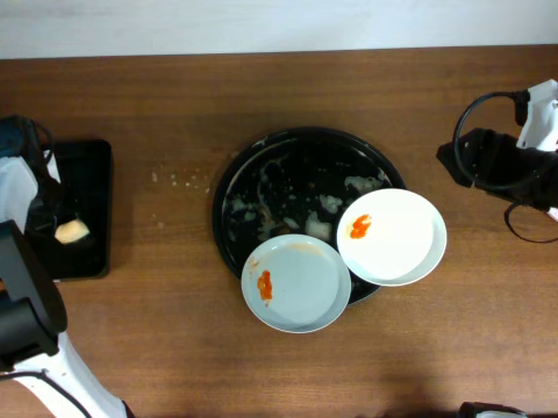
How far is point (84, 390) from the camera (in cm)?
60.5
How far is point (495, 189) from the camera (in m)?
0.587
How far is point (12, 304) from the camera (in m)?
0.515
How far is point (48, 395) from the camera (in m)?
0.580
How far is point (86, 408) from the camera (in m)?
0.614
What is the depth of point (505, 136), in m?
0.573
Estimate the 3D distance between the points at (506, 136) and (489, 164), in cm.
3.4
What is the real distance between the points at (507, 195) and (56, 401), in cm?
55.4
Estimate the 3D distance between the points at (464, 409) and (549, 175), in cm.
35.7
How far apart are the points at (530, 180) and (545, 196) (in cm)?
2.3
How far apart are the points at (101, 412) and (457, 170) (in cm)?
50.9
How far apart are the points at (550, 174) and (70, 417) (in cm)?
59.0
